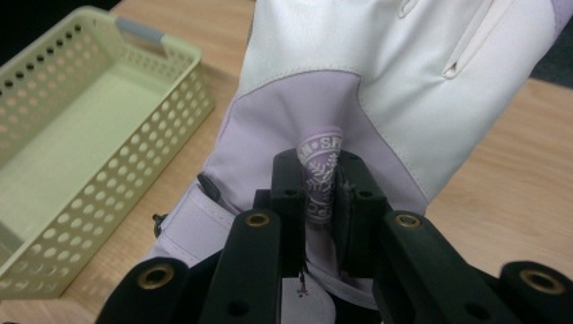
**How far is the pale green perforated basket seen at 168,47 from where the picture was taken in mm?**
333

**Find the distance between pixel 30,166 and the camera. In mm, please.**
362

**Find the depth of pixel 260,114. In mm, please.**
105

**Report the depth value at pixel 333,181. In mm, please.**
93

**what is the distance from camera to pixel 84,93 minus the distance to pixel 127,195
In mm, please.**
108

